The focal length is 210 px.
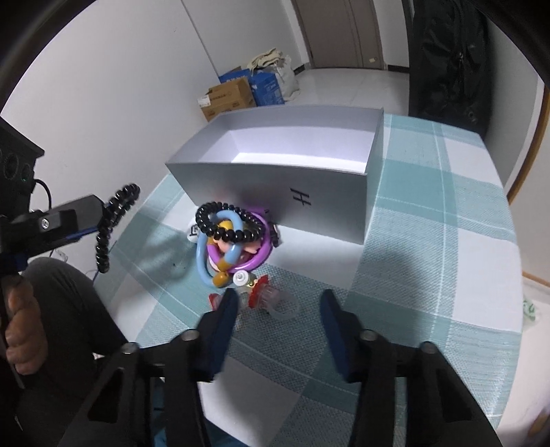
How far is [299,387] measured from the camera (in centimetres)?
10.1

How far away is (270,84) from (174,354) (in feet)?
4.74

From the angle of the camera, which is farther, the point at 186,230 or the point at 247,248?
the point at 186,230

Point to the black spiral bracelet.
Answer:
[110,220]

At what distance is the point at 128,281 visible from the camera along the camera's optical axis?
18.7 cm

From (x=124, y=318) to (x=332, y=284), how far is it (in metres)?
0.20

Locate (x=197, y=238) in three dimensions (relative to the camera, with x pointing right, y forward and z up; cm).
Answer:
(-7.5, 18.4, 0.1)

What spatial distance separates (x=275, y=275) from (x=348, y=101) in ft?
4.77

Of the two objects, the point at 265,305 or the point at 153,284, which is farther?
the point at 153,284

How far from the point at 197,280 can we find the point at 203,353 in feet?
0.35

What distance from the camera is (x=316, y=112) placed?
0.17m

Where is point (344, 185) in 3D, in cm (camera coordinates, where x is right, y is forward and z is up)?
(3.5, 10.7, 2.8)

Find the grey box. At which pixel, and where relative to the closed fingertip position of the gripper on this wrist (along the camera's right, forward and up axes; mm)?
(275, 172), offset (-4, -7, 76)

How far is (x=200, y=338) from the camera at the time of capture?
2.84 inches

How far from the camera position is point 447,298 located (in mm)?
101

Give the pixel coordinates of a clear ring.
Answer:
(284,306)

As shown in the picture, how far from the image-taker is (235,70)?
1113 millimetres

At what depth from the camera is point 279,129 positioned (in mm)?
202

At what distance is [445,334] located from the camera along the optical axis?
9.0cm

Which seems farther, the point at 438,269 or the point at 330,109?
the point at 330,109
